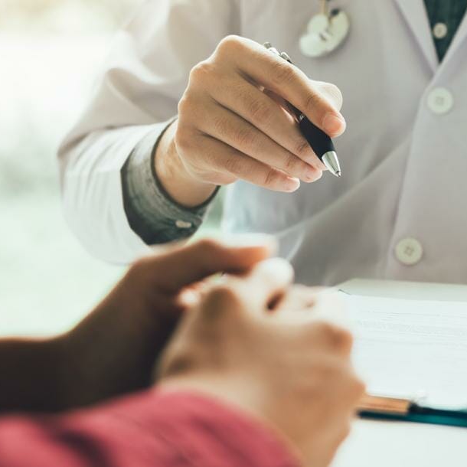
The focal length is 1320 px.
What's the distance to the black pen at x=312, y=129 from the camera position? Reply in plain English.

I'd say 1.232 m.

